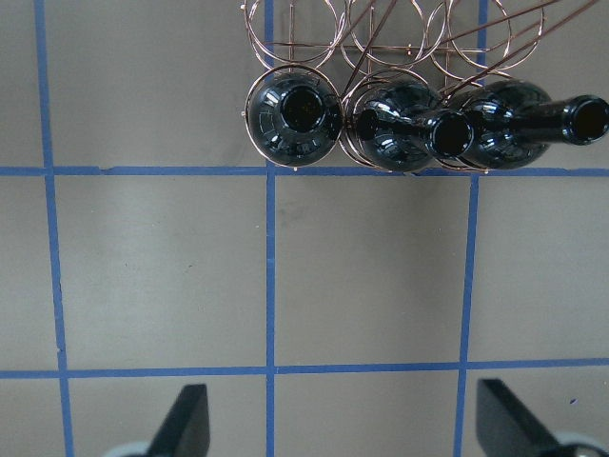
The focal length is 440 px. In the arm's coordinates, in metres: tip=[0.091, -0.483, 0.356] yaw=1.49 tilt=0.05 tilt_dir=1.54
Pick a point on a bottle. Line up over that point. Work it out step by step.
Bottle: pixel (515, 118)
Where the gripper would land: (303, 251)
Error right in the picture ~ 0.152 m
Error up in the picture ~ 0.123 m
Picture right, in the arm's axes = (cos(yaw), sin(yaw)) = (cos(1.49), sin(1.49)) = (0.081, 0.997)
Picture up, in the arm's axes = (-sin(yaw), cos(yaw)) = (-0.997, 0.081)
Move = error right * picture right + error up * picture up = 0.152 * (0.081, 0.997) + 0.123 * (-0.997, 0.081) = (-0.110, 0.162) m
Target = tip + move = (0.091, -0.483) + (-0.110, 0.162) = (-0.019, -0.321) m
Length of the move = sqrt((-0.110)**2 + 0.162**2) = 0.196 m
Lined up before moving (within 0.02 m)? 0.196 >= 0.02, so no
